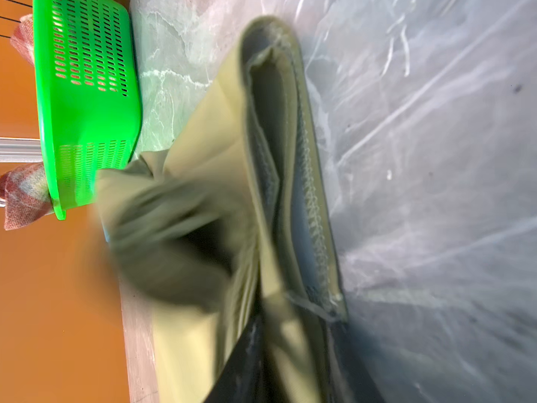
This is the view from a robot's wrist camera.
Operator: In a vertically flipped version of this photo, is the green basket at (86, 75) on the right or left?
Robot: Left.
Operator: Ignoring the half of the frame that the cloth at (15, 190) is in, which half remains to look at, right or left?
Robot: Right.
